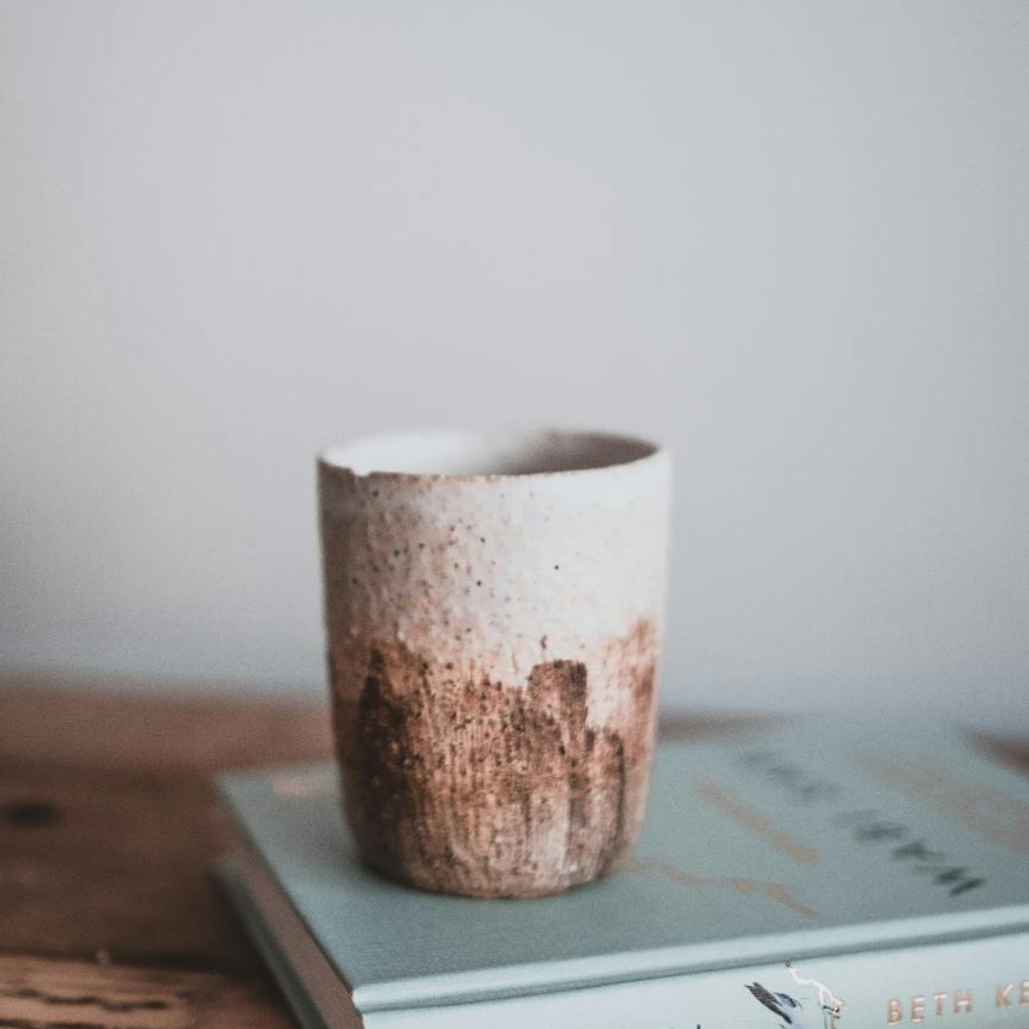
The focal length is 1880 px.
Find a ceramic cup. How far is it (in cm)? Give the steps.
Location: (494, 651)
Opposite edges: (494, 433), (494, 892)
Size in pixels = 892 - 433 = 459 px
Actual size ≈ 10.0 cm
Depth = focal length * actual size / size in pixels = 1880 * 10.0 / 459 = 41.0 cm
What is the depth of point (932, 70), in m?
0.604
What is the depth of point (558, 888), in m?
0.416
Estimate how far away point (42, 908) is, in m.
0.468
